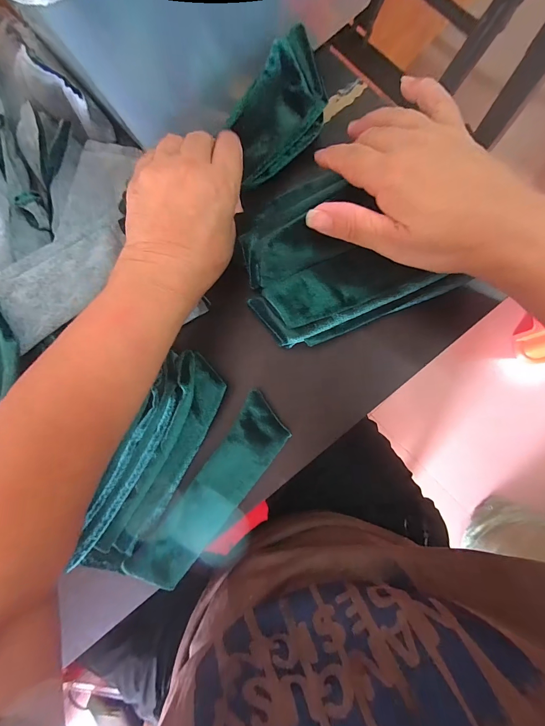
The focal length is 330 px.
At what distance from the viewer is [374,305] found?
249mm

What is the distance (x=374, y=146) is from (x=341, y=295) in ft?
0.315

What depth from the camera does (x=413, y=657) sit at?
0.669 feet

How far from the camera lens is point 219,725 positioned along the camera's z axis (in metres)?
0.176

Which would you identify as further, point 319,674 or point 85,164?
point 85,164

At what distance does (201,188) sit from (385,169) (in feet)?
0.375

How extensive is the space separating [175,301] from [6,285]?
12.5 cm

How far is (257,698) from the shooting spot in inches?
7.50

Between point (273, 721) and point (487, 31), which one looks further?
point (487, 31)

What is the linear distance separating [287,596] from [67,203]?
0.369 m

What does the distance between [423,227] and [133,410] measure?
0.679ft

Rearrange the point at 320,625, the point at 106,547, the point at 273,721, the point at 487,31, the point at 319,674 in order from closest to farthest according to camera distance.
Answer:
the point at 273,721 → the point at 319,674 → the point at 320,625 → the point at 106,547 → the point at 487,31

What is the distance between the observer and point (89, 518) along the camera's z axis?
0.841 ft

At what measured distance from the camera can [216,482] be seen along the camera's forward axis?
0.268 metres

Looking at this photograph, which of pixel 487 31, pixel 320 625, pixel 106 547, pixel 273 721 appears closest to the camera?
pixel 273 721

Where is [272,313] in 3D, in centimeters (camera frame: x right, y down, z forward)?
(0.0, -3.9, 25.3)

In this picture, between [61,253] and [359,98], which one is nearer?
[61,253]

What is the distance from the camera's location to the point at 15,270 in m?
0.230

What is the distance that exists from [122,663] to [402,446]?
2.619 ft

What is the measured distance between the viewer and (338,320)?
250 millimetres

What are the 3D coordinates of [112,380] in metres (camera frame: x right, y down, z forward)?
(-0.091, 0.010, 0.184)

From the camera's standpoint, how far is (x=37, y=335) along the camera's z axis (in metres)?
0.231

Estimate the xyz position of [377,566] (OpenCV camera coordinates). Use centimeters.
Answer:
(9.3, 18.0, 28.7)
